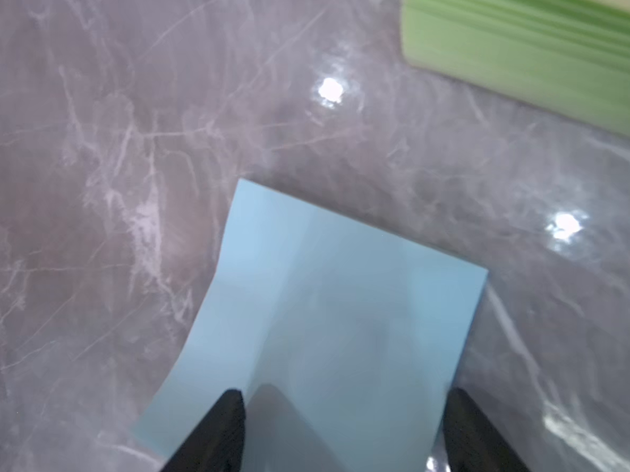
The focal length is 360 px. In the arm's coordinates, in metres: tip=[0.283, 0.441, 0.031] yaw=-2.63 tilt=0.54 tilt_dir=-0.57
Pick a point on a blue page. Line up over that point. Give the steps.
Blue page: pixel (330, 290)
Going straight down, the gripper lands at: (360, 383)
Offset right in the picture: about -0.008 m
Offset up in the picture: about 0.027 m
Picture right, in the arm's axes = (cos(yaw), sin(yaw)) = (cos(-2.63), sin(-2.63)) = (-0.872, -0.490)
Picture up, in the arm's axes = (-sin(yaw), cos(yaw)) = (0.490, -0.872)
Move = offset right * picture right + offset up * picture up = -0.008 * (-0.872, -0.490) + 0.027 * (0.490, -0.872) = (0.020, -0.020) m
New position = tip + move = (0.283, 0.441) + (0.020, -0.020) = (0.303, 0.421) m
Distance to move = sqrt(0.020^2 + (-0.020)^2) = 0.028 m
Lined up already (within 0.02 m)? 0.028 >= 0.02, so no
